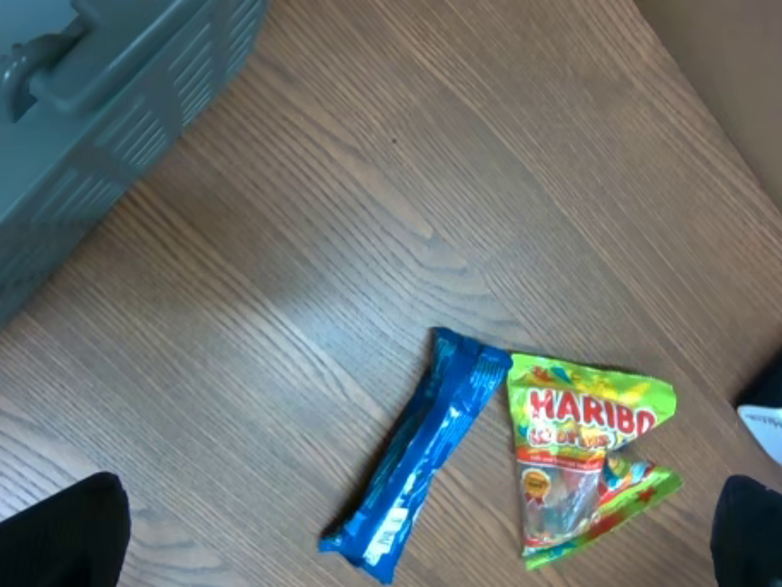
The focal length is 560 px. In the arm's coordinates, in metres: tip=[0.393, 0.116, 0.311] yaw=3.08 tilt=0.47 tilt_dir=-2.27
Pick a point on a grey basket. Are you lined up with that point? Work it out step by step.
Grey basket: at (5, 156)
Where the gripper would land: (281, 320)
Error right in the image ≈ -0.094 m
Error up in the image ≈ 0.071 m
Image right, in the arm's axes = (cos(yaw), sin(yaw)) = (cos(3.08), sin(3.08)) = (-0.998, 0.062)
Image up, in the arm's axes = (-sin(yaw), cos(yaw)) = (-0.062, -0.998)
Move = error right × image right + error up × image up = -0.094 × (-0.998, 0.062) + 0.071 × (-0.062, -0.998) = (0.089, -0.077) m
New position = tip + move = (0.393, 0.116) + (0.089, -0.077) = (0.482, 0.039) m
Length of the move = √(0.089² + (-0.077)²) = 0.118 m
Lined up (within 0.02 m)? 0.118 ≥ 0.02, so no
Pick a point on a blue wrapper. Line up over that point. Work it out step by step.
Blue wrapper: at (469, 367)
Where the gripper would land: (281, 320)
Error right in the image ≈ 0.132 m
Error up in the image ≈ -0.033 m
Image right, in the arm's axes = (cos(yaw), sin(yaw)) = (cos(3.08), sin(3.08)) = (-0.998, 0.062)
Image up, in the arm's axes = (-sin(yaw), cos(yaw)) = (-0.062, -0.998)
Move = error right × image right + error up × image up = 0.132 × (-0.998, 0.062) + (-0.033) × (-0.062, -0.998) = (-0.130, 0.041) m
New position = tip + move = (0.393, 0.116) + (-0.130, 0.041) = (0.263, 0.157) m
Length of the move = √((-0.130)² + 0.041²) = 0.136 m
Already lined up (within 0.02 m)? 0.136 ≥ 0.02, so no
